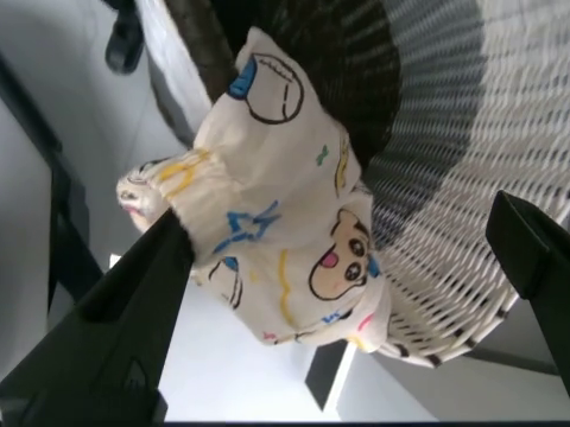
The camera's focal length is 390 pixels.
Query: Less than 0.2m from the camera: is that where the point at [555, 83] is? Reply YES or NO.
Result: NO
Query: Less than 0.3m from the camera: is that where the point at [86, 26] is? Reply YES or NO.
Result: NO
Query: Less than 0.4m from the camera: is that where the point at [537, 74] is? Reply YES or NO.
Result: YES
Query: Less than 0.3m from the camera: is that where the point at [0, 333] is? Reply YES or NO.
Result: NO
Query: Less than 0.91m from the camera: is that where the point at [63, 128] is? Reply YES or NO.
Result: YES
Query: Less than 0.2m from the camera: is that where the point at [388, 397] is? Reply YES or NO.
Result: NO
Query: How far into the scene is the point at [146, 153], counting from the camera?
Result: 0.586m
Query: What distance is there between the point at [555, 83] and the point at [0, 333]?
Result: 0.588m
